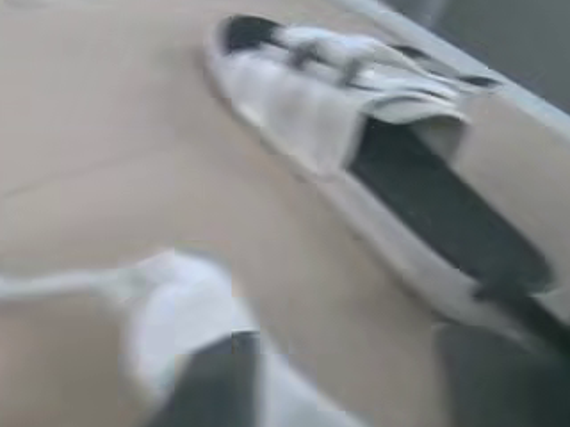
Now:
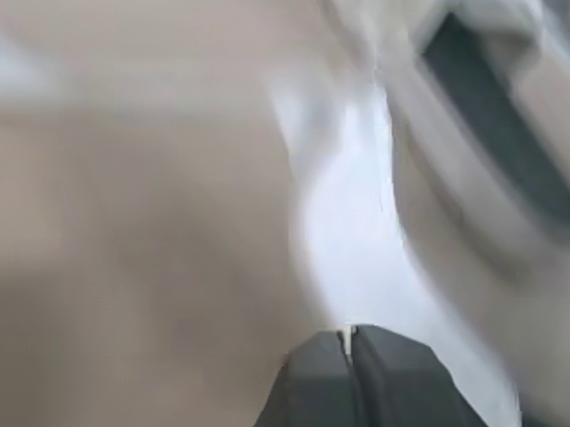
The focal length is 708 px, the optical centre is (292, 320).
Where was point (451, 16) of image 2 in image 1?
[372, 120]
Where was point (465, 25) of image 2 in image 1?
[391, 122]
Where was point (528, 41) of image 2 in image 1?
[454, 118]
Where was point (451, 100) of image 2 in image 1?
[392, 189]
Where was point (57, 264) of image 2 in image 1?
[25, 420]
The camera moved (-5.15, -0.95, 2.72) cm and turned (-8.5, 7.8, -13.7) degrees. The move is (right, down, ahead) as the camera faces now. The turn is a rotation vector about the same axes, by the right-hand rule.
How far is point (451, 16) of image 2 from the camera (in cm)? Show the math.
In image 1: (372, 120)
Lens distortion: small
Without the rotation = (372, 120) rotated by (8.5, -7.8, 13.7) degrees = (337, 19)
Parallax in x = 337 - 451 = -114 px
Pixels from centre = 337 - 292 = 45 px
Depth = (focal length * move right - pixels from centre * move ahead) / parallax = (708 * (-5.15) - 45 * 2.72) / (-114) = (-3646.2 - 122.4) / (-114) = -3768.6 / (-114) = 33.1 cm
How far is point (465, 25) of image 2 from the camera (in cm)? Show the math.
In image 1: (391, 122)
Lens distortion: small
Without the rotation = (391, 122) rotated by (8.5, -7.8, 13.7) degrees = (356, 27)
Parallax in x = 356 - 465 = -109 px
Pixels from centre = 356 - 292 = 64 px
Depth = (focal length * move right - pixels from centre * move ahead) / parallax = (708 * (-5.15) - 64 * 2.72) / (-109) = (-3646.2 - 174.08) / (-109) = -3820.28 / (-109) = 35.0 cm
